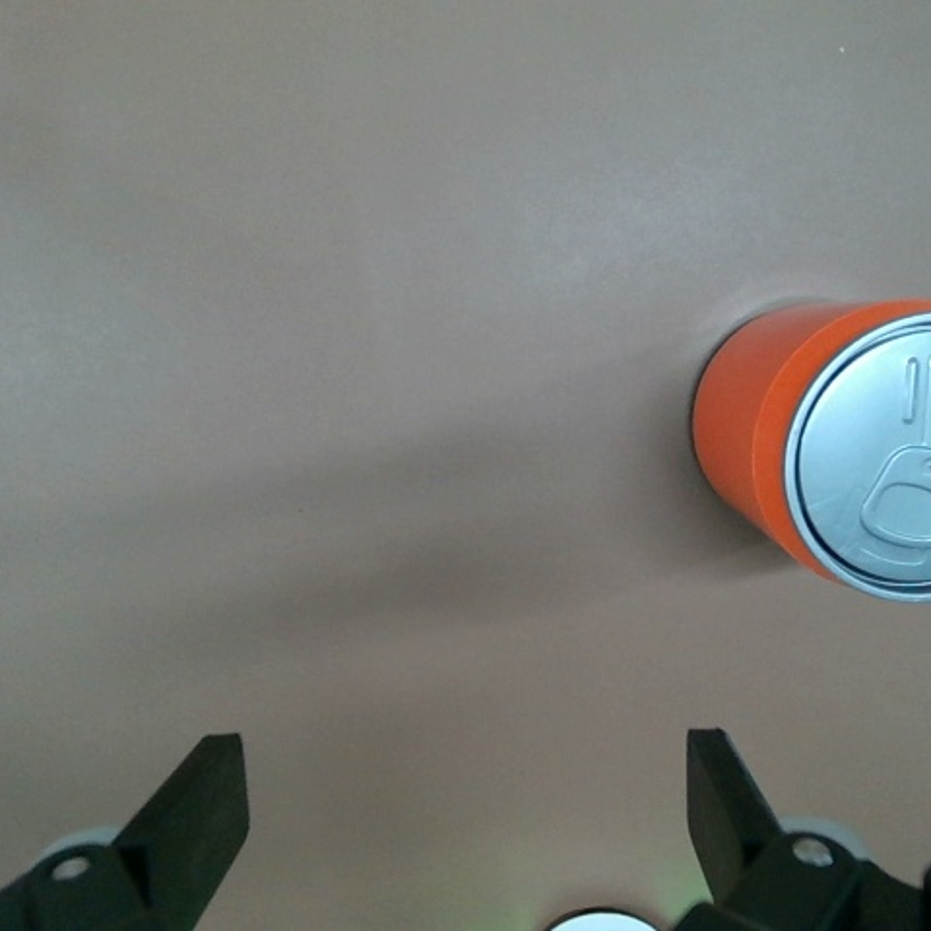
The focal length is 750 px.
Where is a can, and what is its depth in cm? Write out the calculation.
Location: (897, 437)
Opposite edges: (886, 301), (886, 596)
Apparent span = 596 - 301 = 295 px
True span ≈ 16.9 cm
Distance = focal length * true span / apparent span = 750 * 16.9 / 295 = 43.0 cm
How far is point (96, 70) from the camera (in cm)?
57.4
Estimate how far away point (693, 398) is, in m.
0.615
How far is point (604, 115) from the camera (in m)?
0.572
